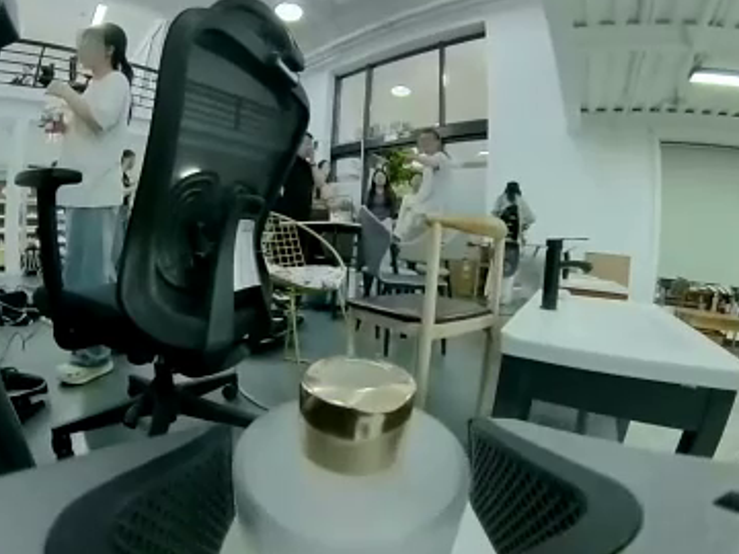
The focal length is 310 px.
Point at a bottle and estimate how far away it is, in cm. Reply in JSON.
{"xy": [349, 485], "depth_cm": 6.2}
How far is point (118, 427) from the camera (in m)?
0.733
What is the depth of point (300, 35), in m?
5.152
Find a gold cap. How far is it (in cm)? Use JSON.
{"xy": [358, 427], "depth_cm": 6.1}
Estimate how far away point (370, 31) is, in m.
4.657
